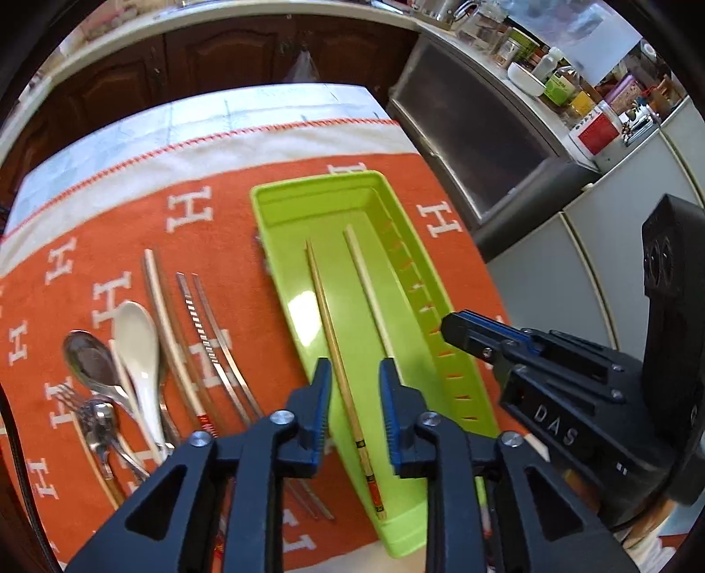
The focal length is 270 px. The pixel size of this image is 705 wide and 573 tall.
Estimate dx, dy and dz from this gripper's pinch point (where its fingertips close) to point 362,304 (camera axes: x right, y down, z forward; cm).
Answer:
(1.1, -3.3, 8.8)

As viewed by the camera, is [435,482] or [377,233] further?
[377,233]

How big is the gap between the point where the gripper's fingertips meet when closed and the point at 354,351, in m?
0.074

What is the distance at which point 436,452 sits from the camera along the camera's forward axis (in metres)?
0.063

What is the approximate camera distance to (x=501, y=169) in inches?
20.06

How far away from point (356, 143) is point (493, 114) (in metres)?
0.447

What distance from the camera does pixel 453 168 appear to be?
642 mm

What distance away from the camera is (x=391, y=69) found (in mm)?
663

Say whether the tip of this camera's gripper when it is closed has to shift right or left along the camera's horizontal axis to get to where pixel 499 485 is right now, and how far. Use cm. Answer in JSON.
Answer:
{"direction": "right", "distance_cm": 4.2}

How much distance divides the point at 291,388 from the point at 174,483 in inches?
5.38

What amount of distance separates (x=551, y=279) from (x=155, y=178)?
0.713 meters

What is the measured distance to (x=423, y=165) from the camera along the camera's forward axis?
1.012ft

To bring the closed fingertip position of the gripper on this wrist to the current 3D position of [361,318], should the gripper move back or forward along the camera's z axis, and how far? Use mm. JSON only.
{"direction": "forward", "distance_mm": 84}

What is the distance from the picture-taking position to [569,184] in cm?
39.4

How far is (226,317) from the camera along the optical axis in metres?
0.190

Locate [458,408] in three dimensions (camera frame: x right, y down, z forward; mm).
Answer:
(88, 87, 197)

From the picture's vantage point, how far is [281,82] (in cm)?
59.9

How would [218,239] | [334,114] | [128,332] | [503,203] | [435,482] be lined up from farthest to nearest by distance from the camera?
[503,203] > [334,114] > [218,239] > [128,332] > [435,482]

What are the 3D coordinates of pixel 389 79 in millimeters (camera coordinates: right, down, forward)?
(139, -773, 705)

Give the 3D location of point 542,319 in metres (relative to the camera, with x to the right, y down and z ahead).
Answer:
(0.454, 0.041, 0.525)

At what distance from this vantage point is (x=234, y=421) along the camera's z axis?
166mm

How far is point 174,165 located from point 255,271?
16.9 centimetres

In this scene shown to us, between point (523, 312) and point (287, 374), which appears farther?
point (523, 312)

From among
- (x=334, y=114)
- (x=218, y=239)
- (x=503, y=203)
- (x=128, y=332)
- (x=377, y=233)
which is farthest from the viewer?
(x=503, y=203)

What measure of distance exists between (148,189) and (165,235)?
0.072 m

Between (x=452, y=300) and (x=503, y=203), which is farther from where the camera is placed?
(x=503, y=203)

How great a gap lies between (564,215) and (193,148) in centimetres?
65.7
